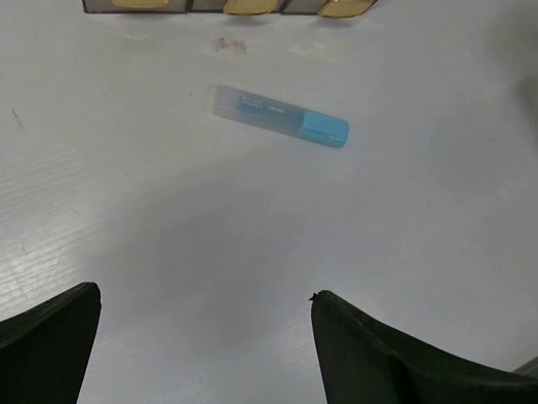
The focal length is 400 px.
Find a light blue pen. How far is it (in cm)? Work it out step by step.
Location: (236, 105)
Edge pixels: (215, 99), (347, 135)
Span in pixels = √((347 - 215)² + (135 - 99)²) = 137 px
Physical span ≈ 11.4 cm
Distance = focal length × physical span / span in pixels = 400 × 11.4 / 137 = 33.3 cm
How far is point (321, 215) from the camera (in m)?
0.348
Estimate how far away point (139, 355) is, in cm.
31.4
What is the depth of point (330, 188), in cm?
34.9
